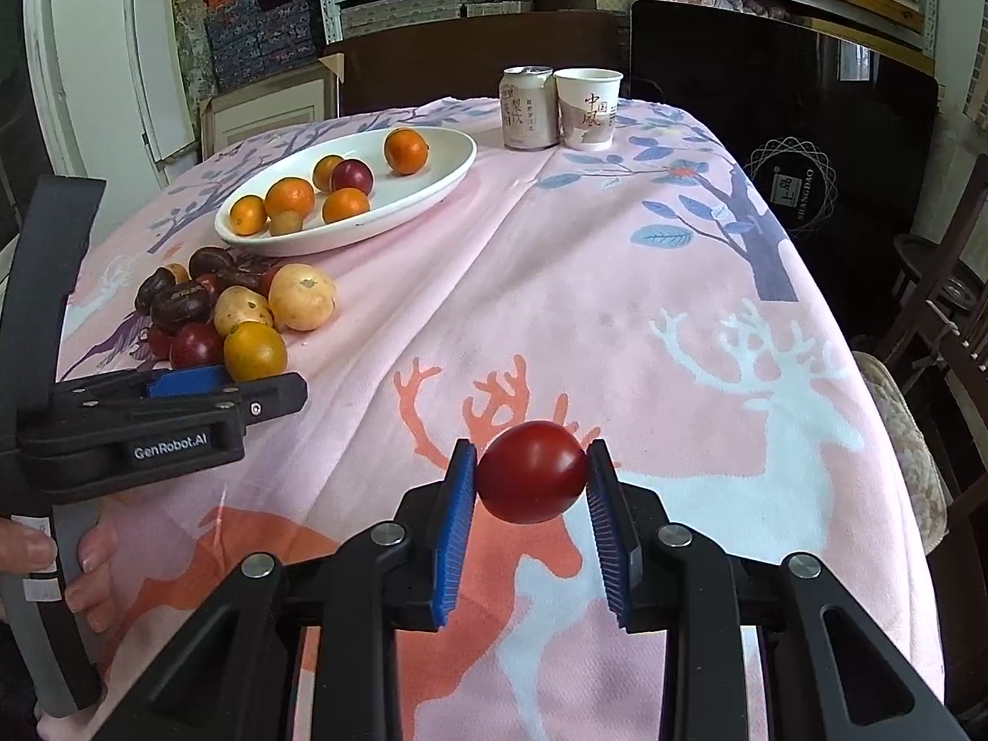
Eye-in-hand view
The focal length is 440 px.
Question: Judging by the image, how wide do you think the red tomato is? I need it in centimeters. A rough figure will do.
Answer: About 3 centimetres.

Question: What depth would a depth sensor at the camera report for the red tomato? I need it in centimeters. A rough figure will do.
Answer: About 11 centimetres.

